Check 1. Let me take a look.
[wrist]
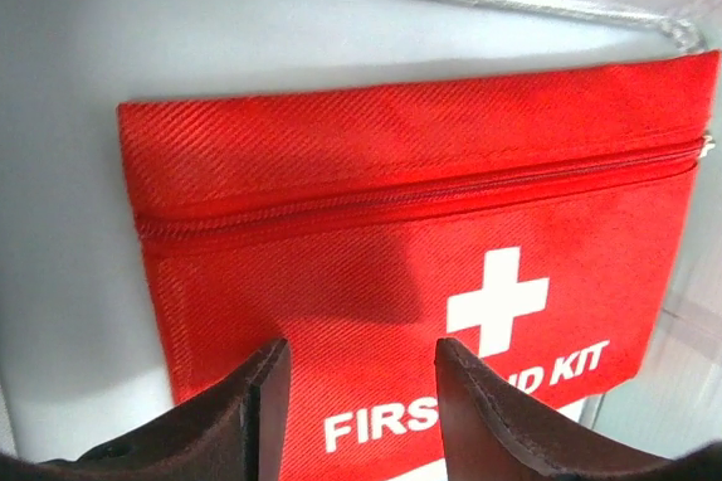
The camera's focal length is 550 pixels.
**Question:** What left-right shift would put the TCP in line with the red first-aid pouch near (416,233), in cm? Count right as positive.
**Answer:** +1.5

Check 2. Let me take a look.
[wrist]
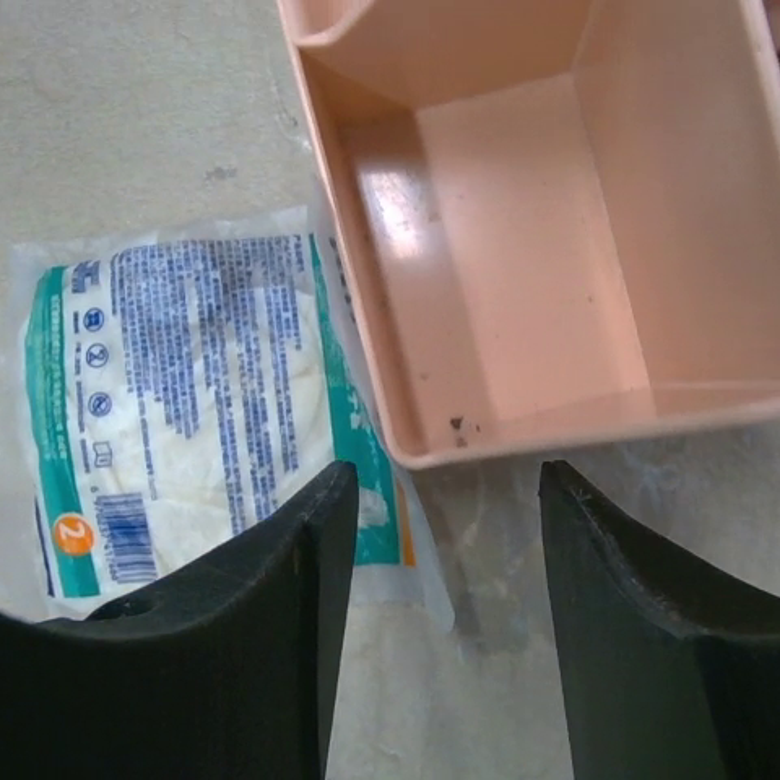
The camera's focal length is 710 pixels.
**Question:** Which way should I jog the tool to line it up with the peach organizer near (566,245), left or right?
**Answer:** right

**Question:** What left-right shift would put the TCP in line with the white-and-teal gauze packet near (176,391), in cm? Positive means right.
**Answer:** -6.2

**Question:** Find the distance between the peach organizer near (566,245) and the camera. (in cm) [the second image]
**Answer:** 17.0

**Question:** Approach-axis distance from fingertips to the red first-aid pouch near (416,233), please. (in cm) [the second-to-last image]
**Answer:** 2.3

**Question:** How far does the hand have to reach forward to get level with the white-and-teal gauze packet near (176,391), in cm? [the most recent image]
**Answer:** 2.1

